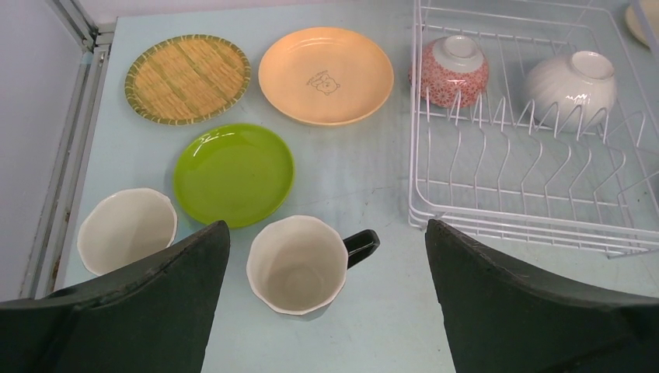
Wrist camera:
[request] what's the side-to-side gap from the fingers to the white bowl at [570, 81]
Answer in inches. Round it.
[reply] 12in right
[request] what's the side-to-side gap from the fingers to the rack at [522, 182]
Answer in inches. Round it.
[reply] 10in right
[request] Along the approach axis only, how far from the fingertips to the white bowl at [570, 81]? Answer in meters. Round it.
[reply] 0.30m
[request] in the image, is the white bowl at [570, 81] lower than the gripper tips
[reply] no
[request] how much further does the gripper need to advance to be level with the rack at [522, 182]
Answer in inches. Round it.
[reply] 8in
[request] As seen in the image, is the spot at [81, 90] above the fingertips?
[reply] yes
